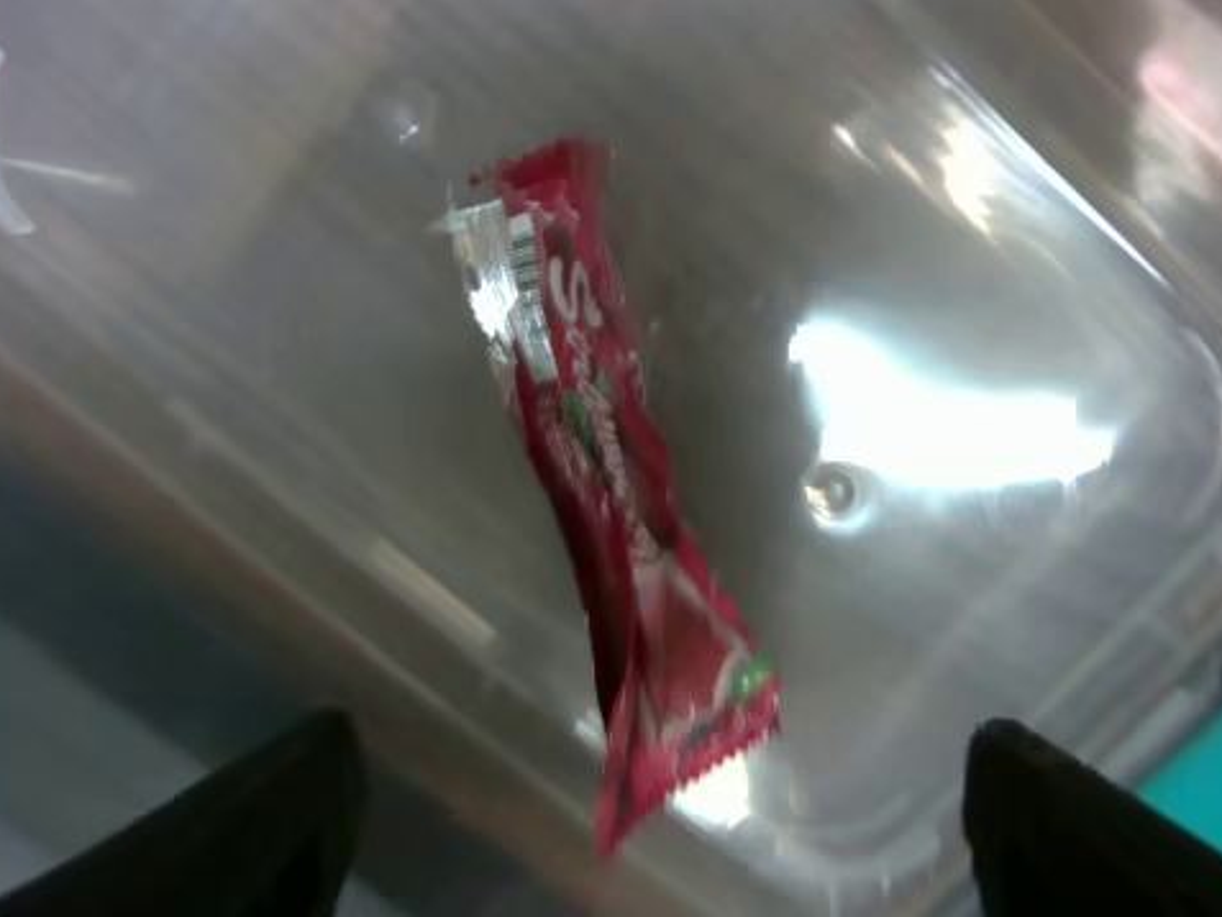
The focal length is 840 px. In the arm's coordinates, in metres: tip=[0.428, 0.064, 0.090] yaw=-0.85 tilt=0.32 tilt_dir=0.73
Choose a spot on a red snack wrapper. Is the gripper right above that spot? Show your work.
Red snack wrapper: pixel (616, 559)
Where the gripper would land: (664, 603)
Error right in the image ≈ -0.009 m
Error up in the image ≈ 0.009 m
Image right, in the arm's axes = (cos(yaw), sin(yaw)) = (cos(-0.85), sin(-0.85)) = (0.660, -0.751)
Image up, in the arm's axes = (-sin(yaw), cos(yaw)) = (0.751, 0.660)
Move = error right · image right + error up · image up = -0.009 · (0.660, -0.751) + 0.009 · (0.751, 0.660) = (0.001, 0.013) m
Goal = tip + move = (0.428, 0.064) + (0.001, 0.013) = (0.429, 0.077) m
Distance to move = √(0.001² + 0.013²) = 0.013 m
Lined up (within 0.02 m)? 0.013 < 0.02, so yes
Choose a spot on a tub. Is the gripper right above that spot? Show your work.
Tub: pixel (1182, 380)
Where the gripper would land: (664, 603)
Error right in the image ≈ 0.111 m
Error up in the image ≈ 0.041 m
Image right, in the arm's axes = (cos(yaw), sin(yaw)) = (cos(-0.85), sin(-0.85)) = (0.660, -0.751)
Image up, in the arm's axes = (-sin(yaw), cos(yaw)) = (0.751, 0.660)
Move = error right · image right + error up · image up = 0.111 · (0.660, -0.751) + 0.041 · (0.751, 0.660) = (0.104, -0.056) m
Goal = tip + move = (0.428, 0.064) + (0.104, -0.056) = (0.532, 0.008) m
Distance to move = √(0.104² + (-0.056)²) = 0.118 m
Lined up (within 0.02 m)? 0.118 ≥ 0.02, so no
